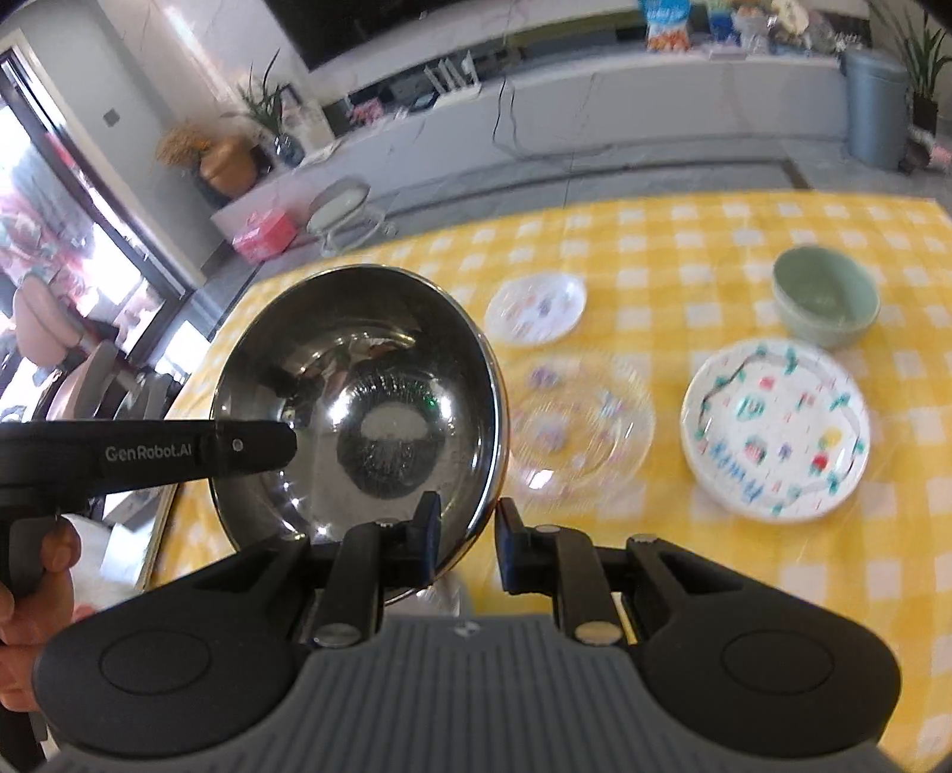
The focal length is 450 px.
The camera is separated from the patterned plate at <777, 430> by 25 centimetres.
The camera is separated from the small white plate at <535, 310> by 42 centimetres.
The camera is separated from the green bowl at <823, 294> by 27 centimetres.
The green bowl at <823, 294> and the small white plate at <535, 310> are 27 centimetres apart.
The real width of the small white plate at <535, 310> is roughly 10 centimetres.
